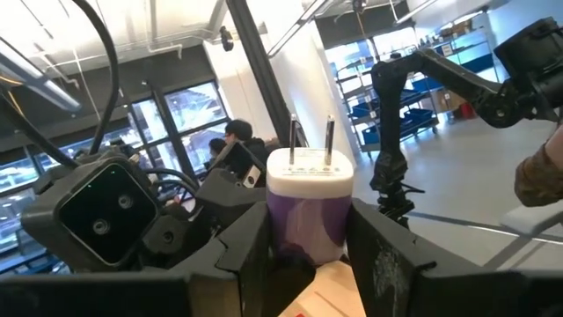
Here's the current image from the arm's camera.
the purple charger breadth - 0.028 m
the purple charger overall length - 0.039 m
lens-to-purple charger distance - 0.093 m
